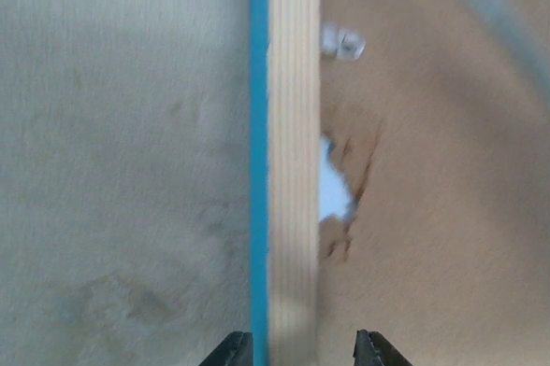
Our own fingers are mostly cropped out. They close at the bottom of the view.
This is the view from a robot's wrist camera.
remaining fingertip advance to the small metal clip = 5.1 centimetres
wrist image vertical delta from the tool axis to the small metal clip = up by 7.3 centimetres
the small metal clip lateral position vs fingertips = right by 1.1 centimetres
